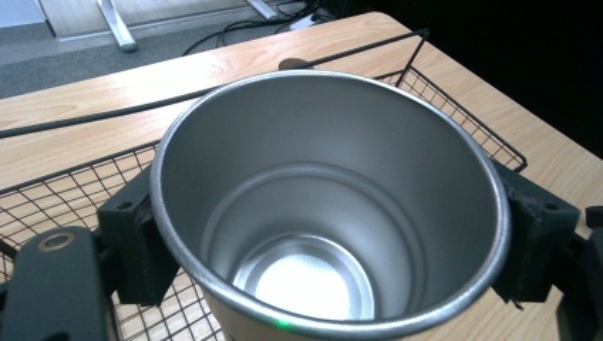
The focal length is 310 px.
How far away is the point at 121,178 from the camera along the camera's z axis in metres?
0.278

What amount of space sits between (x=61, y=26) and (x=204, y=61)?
1.494 metres

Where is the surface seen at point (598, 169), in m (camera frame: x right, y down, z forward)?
(0.361, -0.001, 0.374)

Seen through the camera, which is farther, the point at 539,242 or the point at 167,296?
the point at 167,296

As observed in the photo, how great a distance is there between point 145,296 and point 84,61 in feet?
5.411

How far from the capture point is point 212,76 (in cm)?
38.4

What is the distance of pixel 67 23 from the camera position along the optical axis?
141.3 centimetres

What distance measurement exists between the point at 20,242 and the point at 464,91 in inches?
20.36

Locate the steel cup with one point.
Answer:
[327, 206]

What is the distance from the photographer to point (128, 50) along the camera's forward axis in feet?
4.642

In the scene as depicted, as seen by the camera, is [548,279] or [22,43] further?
[22,43]

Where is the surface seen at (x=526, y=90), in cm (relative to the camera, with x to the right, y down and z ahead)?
(43.9, -15.7, 59.7)

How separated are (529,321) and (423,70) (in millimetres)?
342

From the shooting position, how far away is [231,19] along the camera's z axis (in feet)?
5.649

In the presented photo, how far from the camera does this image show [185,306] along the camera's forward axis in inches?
8.69

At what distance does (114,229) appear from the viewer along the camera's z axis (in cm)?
6.6

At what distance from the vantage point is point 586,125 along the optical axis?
0.531 metres

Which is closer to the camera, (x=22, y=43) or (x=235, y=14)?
(x=22, y=43)
